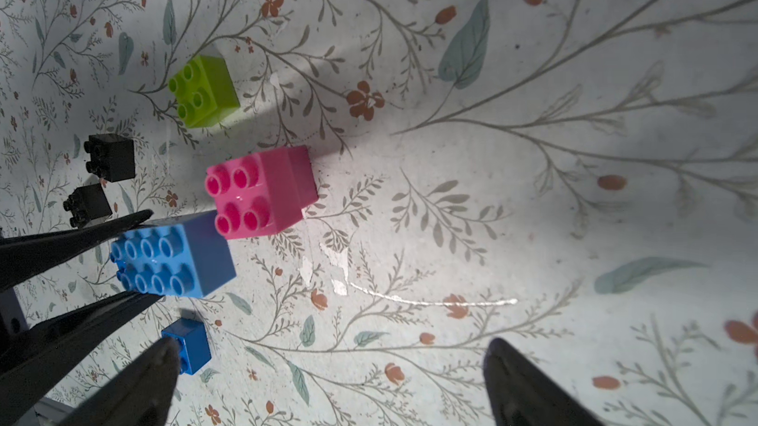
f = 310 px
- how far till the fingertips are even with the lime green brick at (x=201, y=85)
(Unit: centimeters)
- 12 cm
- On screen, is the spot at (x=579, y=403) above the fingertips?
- nope
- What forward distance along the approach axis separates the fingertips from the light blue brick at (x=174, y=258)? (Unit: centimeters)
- 4 cm
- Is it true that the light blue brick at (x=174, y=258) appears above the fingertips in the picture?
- yep
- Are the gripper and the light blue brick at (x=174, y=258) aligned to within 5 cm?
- nope
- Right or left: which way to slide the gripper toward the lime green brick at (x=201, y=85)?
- left
